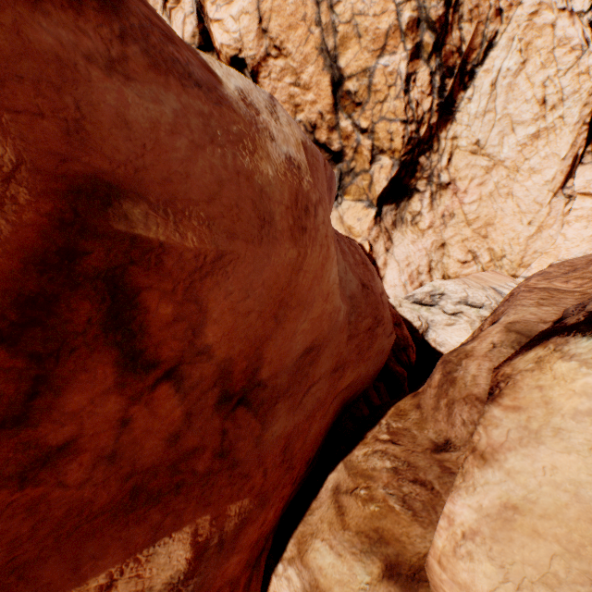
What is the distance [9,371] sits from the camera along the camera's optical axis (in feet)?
5.38

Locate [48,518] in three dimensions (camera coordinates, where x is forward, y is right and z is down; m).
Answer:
(2.40, -2.00, 1.80)

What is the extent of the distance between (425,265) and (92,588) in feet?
76.1

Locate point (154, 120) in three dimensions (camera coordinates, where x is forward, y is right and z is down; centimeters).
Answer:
(194, -93, -115)

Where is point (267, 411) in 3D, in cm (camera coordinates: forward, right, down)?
(431, -41, 168)

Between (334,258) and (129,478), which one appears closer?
(129,478)

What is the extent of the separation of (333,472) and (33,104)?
22.9 ft

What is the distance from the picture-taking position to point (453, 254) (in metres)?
22.5

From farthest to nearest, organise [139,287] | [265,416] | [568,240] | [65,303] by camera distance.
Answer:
[568,240], [265,416], [139,287], [65,303]

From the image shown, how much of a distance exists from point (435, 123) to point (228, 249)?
22800mm

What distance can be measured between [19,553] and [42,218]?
113 inches

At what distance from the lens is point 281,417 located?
4.57 meters

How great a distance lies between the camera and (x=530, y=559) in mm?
2516

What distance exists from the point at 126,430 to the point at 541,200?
91.2 feet

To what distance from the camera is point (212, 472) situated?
3666mm

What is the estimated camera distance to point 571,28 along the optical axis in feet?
61.1

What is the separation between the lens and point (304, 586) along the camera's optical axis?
502 cm

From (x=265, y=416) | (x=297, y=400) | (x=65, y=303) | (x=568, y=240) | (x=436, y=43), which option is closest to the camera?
(x=65, y=303)

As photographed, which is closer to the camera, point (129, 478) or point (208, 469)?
point (129, 478)

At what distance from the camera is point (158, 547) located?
333 cm

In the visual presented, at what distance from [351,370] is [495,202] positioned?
22017 mm

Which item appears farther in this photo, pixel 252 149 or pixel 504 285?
pixel 504 285

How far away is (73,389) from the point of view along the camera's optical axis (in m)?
1.97
